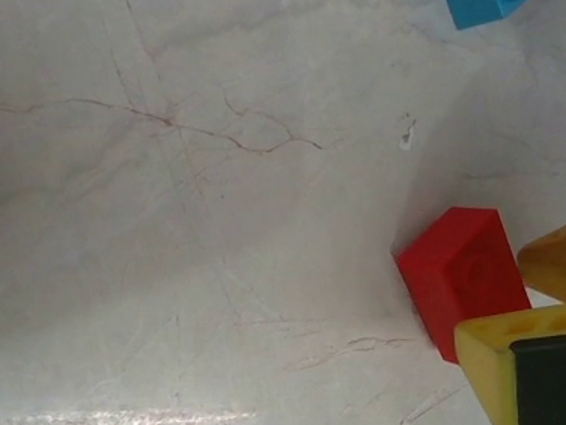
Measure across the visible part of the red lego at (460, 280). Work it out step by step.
True span ≈ 3.7 cm
Opposite edges: (414, 303), (512, 256)
Apparent span = √((512 − 414)² + (303 − 256)²) = 109 px
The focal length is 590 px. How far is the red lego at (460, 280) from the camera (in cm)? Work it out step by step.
Depth = focal length × true span / apparent span = 590 × 3.7 / 109 = 20.0 cm
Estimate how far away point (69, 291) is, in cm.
14.9
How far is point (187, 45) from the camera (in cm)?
15.7
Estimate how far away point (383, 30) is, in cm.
19.1
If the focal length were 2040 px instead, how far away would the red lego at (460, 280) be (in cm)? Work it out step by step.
Depth = focal length × true span / apparent span = 2040 × 3.7 / 109 = 69.2 cm
